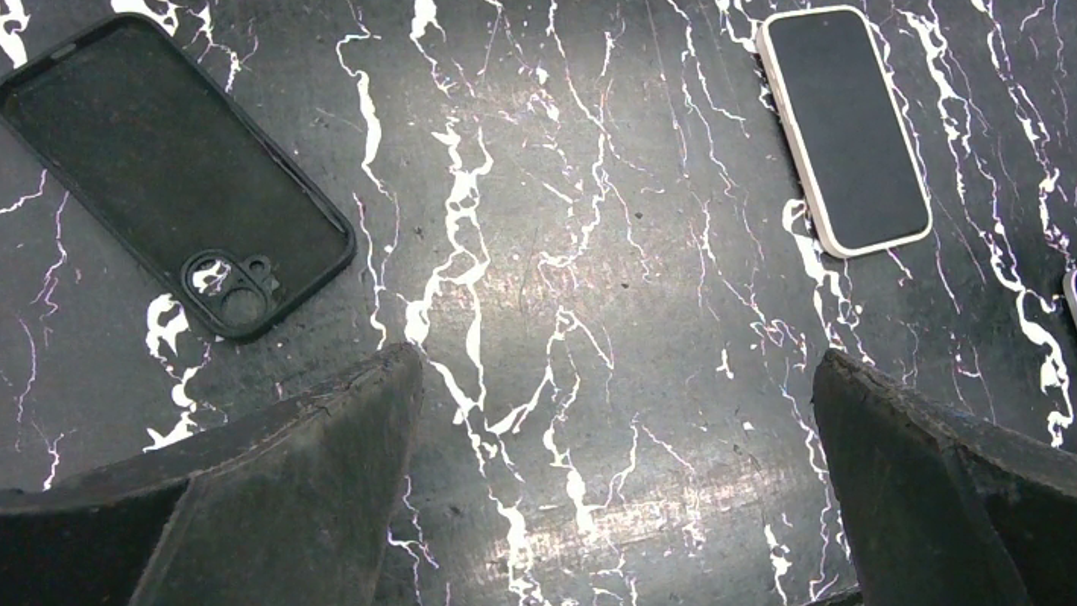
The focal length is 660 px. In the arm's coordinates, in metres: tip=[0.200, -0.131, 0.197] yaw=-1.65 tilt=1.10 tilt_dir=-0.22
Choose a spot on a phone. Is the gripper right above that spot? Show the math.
Phone: pixel (819, 49)
Where the gripper would land: (515, 394)
Offset right in the picture ≈ 0.170 m
Offset up in the picture ≈ 0.206 m
Picture right, in the arm's axes = (cos(yaw), sin(yaw)) = (cos(-1.65), sin(-1.65)) = (-0.079, -0.997)
Picture up, in the arm's axes = (-sin(yaw), cos(yaw)) = (0.997, -0.079)
Move = offset right · picture right + offset up · picture up = 0.170 · (-0.079, -0.997) + 0.206 · (0.997, -0.079) = (0.192, -0.186) m
New position = tip + move = (0.200, -0.131) + (0.192, -0.186) = (0.392, -0.317) m
Distance to move = √(0.192² + (-0.186)²) = 0.267 m
Lined up (within 0.02 m)? 0.267 ≥ 0.02, so no
